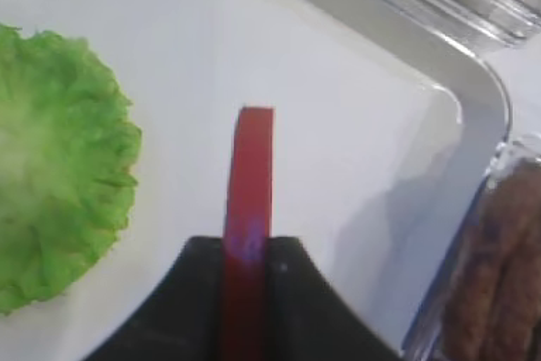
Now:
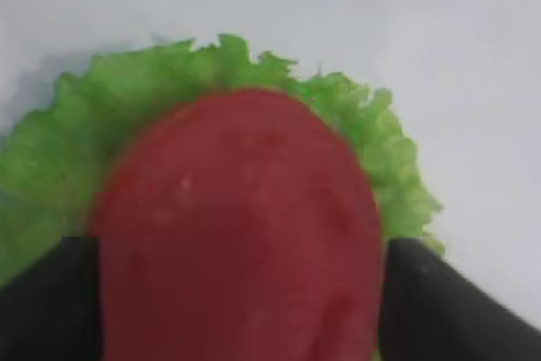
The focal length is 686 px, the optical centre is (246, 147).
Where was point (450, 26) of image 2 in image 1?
[143, 1]
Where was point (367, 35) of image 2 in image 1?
[87, 14]
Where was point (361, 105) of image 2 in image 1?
[71, 49]
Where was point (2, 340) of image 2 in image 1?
on the gripper
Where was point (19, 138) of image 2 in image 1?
out of view
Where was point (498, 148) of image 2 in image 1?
[187, 72]
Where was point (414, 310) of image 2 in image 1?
on the gripper
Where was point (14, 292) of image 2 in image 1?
on the gripper
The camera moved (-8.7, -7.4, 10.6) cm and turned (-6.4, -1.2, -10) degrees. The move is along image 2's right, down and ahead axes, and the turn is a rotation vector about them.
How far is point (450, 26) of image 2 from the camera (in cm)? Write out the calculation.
Match in image 1: (143, 1)
Lens distortion: small
With the camera's turn undone = (143, 1) rotated by (6.4, 1.2, 10) degrees = (189, -96)
Parallax in x = 189 - 450 = -261 px
Pixels from centre = 189 - 246 = -57 px
Depth = (focal length * move right - pixels from centre * move ahead) / parallax = (686 * (-8.7) - (-57) * 10.6) / (-261) = (-5968.2 - (-604.2)) / (-261) = -5364 / (-261) = 20.6 cm
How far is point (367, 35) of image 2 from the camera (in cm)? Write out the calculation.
Match in image 1: (87, 14)
Lens distortion: small
With the camera's turn undone = (87, 14) rotated by (6.4, 1.2, 10) degrees = (130, -92)
Parallax in x = 130 - 367 = -237 px
Pixels from centre = 130 - 246 = -116 px
Depth = (focal length * move right - pixels from centre * move ahead) / parallax = (686 * (-8.7) - (-116) * 10.6) / (-237) = (-5968.2 - (-1229.6)) / (-237) = -4738.6 / (-237) = 20.0 cm
